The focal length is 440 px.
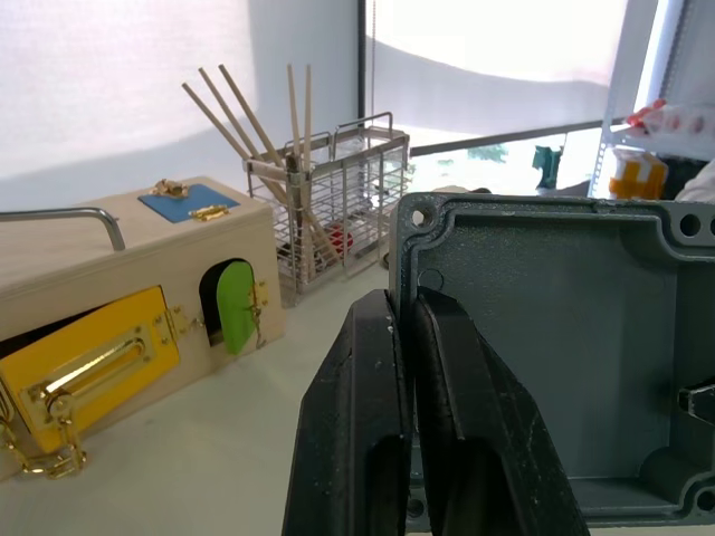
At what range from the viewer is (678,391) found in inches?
4.25

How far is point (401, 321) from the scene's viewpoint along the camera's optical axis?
92 millimetres

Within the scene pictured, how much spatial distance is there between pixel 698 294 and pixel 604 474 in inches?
2.00

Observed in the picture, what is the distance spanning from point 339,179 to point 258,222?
0.384ft

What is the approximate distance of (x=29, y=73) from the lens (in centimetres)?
52.0

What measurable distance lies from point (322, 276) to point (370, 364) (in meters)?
0.40

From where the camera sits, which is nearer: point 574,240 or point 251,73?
point 574,240

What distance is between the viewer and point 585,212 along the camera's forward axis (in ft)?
0.31

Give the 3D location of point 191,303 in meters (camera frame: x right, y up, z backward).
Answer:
(-0.122, -0.027, -0.322)

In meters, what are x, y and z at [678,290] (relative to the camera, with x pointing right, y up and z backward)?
(0.080, -0.006, -0.108)

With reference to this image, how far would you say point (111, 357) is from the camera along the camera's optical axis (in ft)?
0.93

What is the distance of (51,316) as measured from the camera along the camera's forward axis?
253mm

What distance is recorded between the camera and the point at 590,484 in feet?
0.36

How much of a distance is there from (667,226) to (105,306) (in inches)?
11.52

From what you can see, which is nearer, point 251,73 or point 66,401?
point 66,401

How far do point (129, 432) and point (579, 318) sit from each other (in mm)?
328

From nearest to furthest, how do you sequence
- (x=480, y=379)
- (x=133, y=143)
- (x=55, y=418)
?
(x=480, y=379), (x=55, y=418), (x=133, y=143)

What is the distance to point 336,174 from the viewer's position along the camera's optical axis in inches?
16.97

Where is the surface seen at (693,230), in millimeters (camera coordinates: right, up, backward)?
(75, 8, -97)

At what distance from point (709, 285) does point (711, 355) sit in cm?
1.7

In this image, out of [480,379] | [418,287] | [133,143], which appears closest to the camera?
[480,379]

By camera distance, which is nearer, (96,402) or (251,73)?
(96,402)

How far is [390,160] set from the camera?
510 mm
